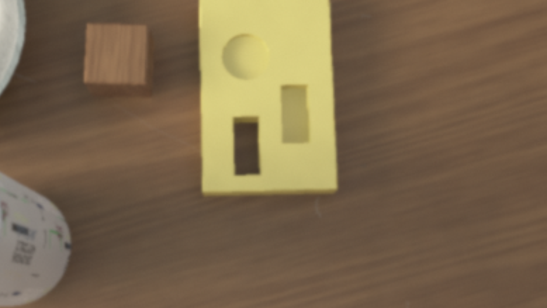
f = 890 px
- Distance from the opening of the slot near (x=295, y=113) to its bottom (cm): 0.8
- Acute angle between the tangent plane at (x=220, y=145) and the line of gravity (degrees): 90
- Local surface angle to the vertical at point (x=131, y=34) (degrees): 90
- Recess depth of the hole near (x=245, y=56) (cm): 0.4
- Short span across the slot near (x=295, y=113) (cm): 1.3
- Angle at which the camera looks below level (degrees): 80
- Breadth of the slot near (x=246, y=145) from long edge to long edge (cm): 1.2
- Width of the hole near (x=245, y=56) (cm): 2.2
